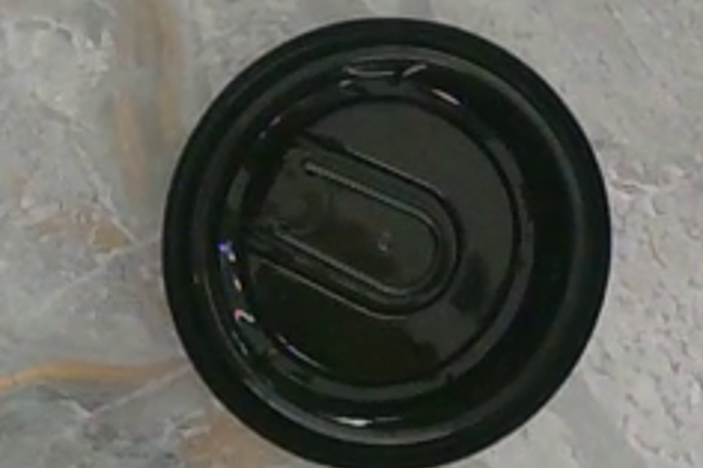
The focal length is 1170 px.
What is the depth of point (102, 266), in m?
0.260
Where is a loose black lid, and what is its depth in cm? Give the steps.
Pixel: (385, 245)
Opposite edges: (162, 247), (609, 247)
Size in the image = 609 − 162 = 447 px
True size ≈ 9.0 cm
Depth = focal length × true size ÷ size in the image = 1170 × 9.0 ÷ 447 = 23.6 cm
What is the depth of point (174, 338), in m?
0.263
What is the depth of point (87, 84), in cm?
26.1
